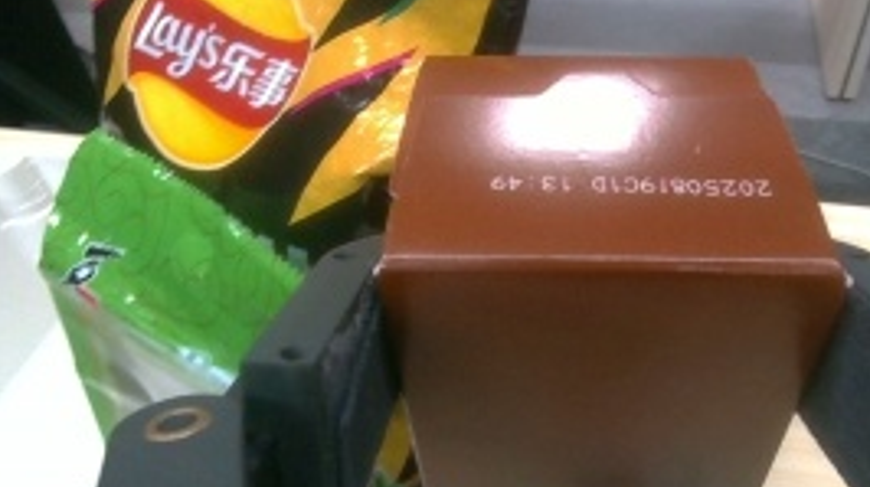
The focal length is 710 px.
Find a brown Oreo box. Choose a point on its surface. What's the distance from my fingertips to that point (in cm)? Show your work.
Where the fingertips would meet: at (585, 278), depth ≈ 11.2 cm
Brown Oreo box: at (606, 171), depth ≈ 7.6 cm
Ahead = object depth - fingertip depth = 7.6 - 11.2 = -3.6 cm
Right of the fingertips ≈ -0.1 cm
Down from the fingertips ≈ -1.4 cm
Distance = sqrt(ahead^2 + right^2 + down^2) = sqrt((-3.6)^2 + (-0.1)^2 + (-1.4)^2) = 3.9 cm
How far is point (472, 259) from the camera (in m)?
0.068
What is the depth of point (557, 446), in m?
0.086
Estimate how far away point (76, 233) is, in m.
0.171
